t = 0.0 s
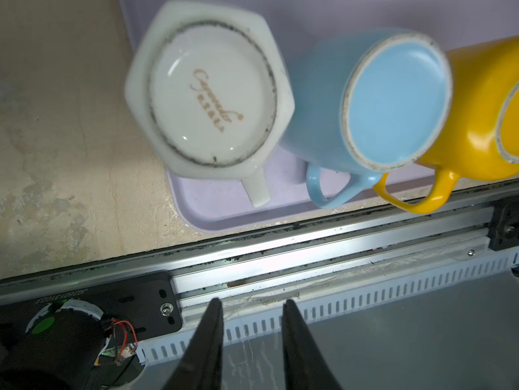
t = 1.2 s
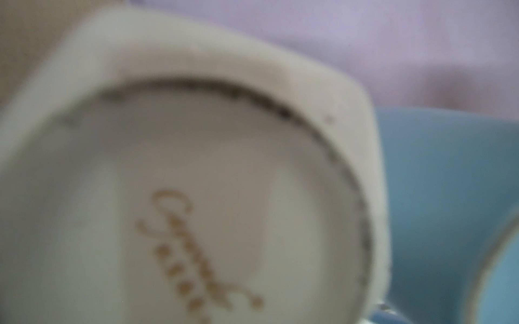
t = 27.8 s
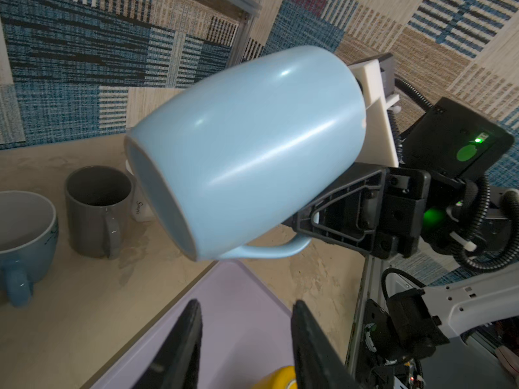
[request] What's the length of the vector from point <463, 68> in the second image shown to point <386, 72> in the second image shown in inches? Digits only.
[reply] 2.3
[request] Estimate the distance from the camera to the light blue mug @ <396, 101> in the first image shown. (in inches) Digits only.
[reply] 3.9
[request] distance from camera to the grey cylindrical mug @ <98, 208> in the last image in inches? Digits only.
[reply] 11.0
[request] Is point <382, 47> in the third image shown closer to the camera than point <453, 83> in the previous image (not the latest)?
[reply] No
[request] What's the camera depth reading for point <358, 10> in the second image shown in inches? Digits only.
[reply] 4.7
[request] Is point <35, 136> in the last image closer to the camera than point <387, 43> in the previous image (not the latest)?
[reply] No
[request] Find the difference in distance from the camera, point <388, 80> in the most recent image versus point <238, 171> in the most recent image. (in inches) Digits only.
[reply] 3.4
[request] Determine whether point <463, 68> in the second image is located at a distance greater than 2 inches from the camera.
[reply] Yes
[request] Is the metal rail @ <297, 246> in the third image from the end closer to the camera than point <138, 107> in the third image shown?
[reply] Yes
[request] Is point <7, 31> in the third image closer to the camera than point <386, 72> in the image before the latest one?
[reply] No
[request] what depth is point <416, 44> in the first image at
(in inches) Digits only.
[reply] 3.6
